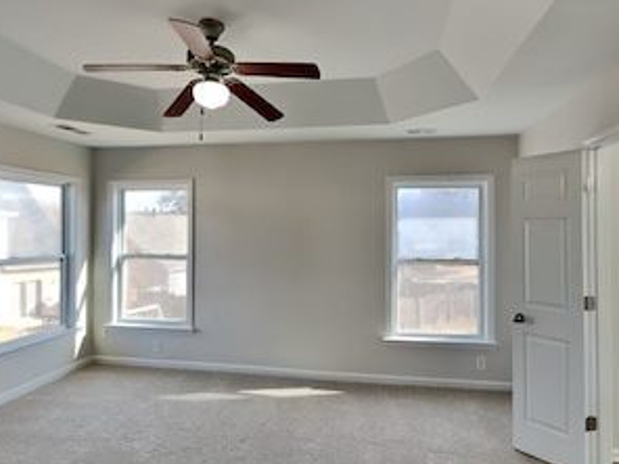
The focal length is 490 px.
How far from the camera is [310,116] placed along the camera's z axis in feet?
13.8

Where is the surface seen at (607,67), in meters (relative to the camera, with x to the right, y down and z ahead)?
(1.63, -0.88, 2.70)

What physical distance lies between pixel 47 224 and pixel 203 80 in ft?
10.3

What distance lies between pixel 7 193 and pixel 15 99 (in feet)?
4.08

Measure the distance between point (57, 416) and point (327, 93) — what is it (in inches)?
134

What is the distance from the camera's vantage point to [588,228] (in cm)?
297

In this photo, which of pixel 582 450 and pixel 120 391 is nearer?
pixel 582 450

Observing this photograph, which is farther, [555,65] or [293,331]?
[293,331]

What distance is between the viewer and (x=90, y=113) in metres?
4.07

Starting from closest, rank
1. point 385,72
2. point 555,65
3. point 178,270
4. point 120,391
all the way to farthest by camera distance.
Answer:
point 555,65 < point 385,72 < point 120,391 < point 178,270

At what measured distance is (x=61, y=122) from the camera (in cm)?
411

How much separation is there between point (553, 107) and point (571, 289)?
53.9 inches

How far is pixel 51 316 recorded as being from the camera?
5.04 m

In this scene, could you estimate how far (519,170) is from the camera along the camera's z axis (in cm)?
340

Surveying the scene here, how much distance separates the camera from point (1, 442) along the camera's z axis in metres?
3.41

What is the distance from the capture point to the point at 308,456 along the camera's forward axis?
3181 millimetres

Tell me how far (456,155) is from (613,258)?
76.3 inches

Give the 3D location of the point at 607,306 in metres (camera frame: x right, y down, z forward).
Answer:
(1.84, 0.47, 2.97)

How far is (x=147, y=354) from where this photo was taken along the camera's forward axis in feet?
17.5

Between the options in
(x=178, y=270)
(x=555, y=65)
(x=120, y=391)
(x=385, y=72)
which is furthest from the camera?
(x=178, y=270)

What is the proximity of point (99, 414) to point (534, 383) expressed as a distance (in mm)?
3327

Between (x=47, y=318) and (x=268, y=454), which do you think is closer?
(x=268, y=454)

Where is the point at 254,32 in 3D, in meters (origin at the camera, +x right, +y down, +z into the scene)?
(-0.32, -1.16, 2.97)
